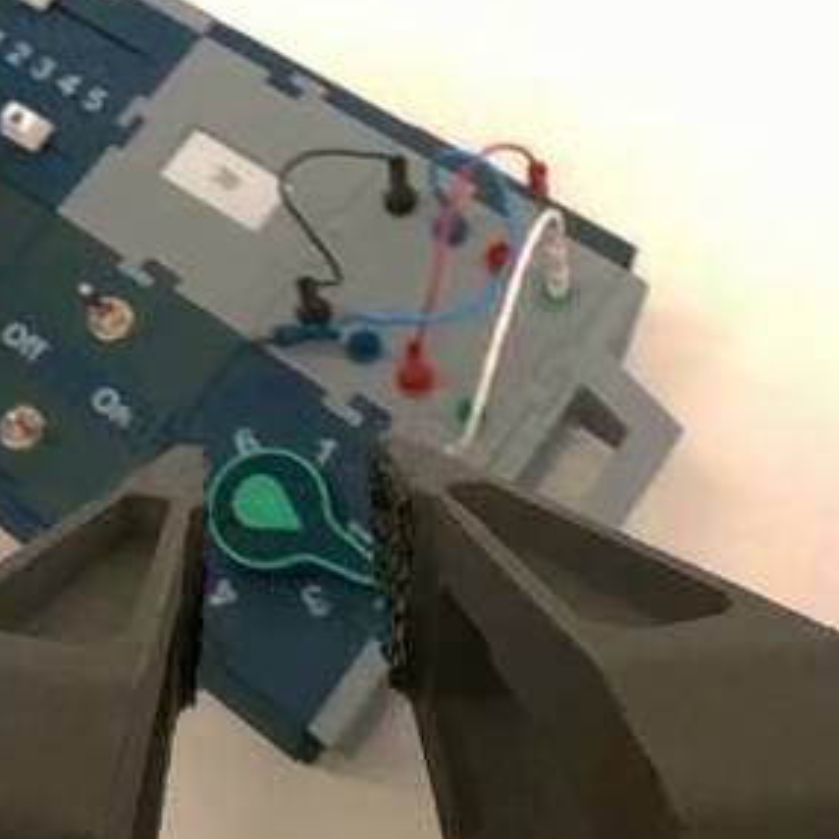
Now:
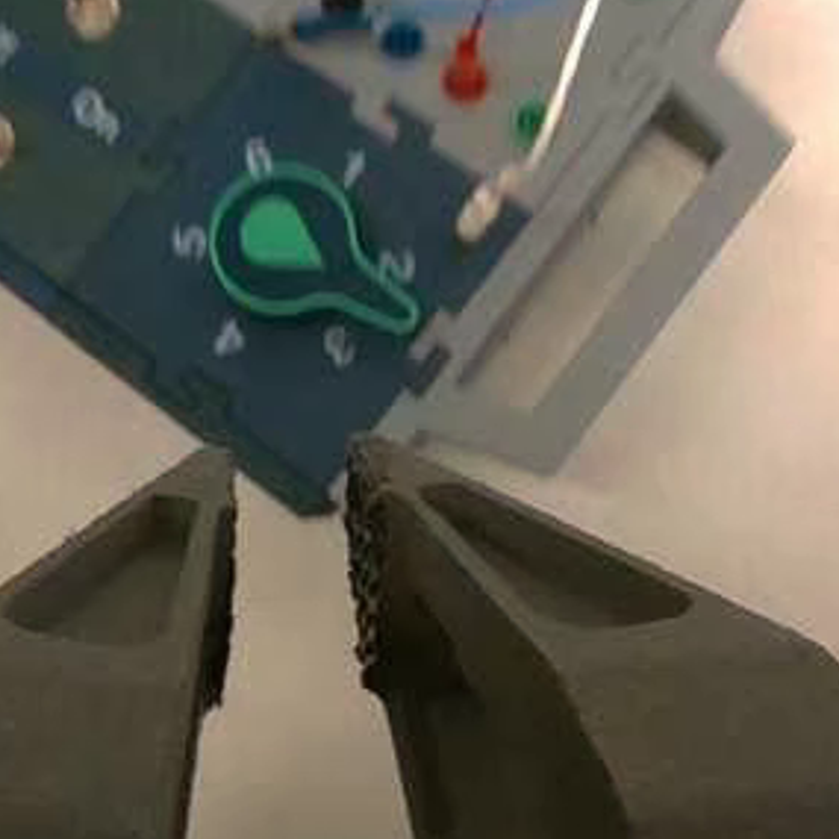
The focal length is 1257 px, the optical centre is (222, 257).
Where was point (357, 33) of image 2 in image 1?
[327, 340]
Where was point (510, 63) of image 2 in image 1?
[450, 364]
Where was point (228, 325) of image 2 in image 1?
[223, 581]
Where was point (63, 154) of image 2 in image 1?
[84, 438]
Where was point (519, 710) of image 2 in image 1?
on the gripper
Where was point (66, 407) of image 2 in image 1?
hidden
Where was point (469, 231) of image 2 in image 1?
hidden
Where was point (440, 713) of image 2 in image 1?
on the gripper
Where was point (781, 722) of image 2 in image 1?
on the gripper
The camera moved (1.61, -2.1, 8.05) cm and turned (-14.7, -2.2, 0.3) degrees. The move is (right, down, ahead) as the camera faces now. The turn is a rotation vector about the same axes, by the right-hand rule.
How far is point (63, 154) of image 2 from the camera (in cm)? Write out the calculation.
In image 1: (84, 438)
Lens distortion: small
Corrected for the turn = (84, 438) rotated by (14.7, 2.2, -0.3) degrees = (133, 114)
Disparity in x = 133 − 63 = 70 px
Pixels from centre = 133 − 222 = -89 px
Depth = (focal length × move right − pixels from centre × move ahead) ÷ disparity = (1257 × 1.61 − (-89) × 8.05) ÷ 70 = (2023.77 − (-716.45)) ÷ 70 = 2740.22 ÷ 70 = 39.1 cm
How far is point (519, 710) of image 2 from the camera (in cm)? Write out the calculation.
In image 1: it moves with the camera, so can't triangulate
Depth by eye ≈ 8.5 cm
